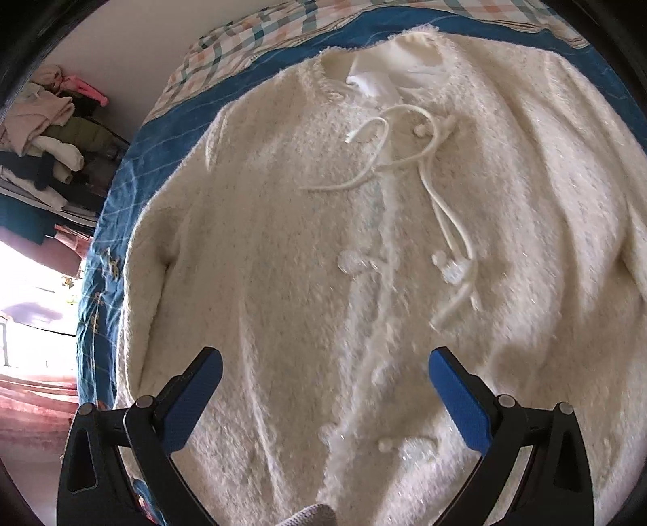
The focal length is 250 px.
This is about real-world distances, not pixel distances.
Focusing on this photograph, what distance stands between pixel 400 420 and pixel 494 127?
17.9 cm

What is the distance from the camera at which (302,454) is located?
0.122m

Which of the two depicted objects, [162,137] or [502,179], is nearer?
[502,179]

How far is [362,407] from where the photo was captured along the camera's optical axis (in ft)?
0.383

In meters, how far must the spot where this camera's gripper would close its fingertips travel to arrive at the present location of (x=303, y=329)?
0.019

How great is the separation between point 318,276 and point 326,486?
0.435 feet

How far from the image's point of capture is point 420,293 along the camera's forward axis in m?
0.119

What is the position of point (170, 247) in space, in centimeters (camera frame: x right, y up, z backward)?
(-14.8, 2.6, -20.5)

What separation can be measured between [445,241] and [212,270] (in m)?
0.169

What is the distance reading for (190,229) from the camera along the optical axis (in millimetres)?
205

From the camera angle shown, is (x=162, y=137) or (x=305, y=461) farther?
(x=162, y=137)

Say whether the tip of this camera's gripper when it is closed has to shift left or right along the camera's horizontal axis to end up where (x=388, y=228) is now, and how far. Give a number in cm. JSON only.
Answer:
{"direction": "right", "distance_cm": 3.5}

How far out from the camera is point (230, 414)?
5.85 inches

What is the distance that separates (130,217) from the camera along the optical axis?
1.049 feet

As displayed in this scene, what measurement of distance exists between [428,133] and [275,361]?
0.175 m

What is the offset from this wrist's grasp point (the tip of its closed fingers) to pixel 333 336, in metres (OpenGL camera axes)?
(0.005, 0.000, -0.005)

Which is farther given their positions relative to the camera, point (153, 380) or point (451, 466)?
point (153, 380)

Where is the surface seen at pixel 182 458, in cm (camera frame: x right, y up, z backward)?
(-13.4, -17.4, -15.5)

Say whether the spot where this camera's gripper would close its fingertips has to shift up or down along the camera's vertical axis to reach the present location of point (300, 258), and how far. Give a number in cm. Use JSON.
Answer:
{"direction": "up", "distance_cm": 4.5}

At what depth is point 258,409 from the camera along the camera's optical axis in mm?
141

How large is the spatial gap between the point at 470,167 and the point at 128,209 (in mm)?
490

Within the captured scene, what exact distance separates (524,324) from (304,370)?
0.409 feet

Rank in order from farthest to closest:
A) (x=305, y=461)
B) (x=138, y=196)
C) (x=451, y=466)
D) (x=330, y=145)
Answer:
(x=138, y=196) → (x=330, y=145) → (x=305, y=461) → (x=451, y=466)

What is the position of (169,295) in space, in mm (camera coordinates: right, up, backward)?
(-143, -20, -196)

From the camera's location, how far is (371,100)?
152 millimetres

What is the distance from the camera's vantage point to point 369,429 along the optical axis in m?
0.112

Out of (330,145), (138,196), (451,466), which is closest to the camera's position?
(451,466)
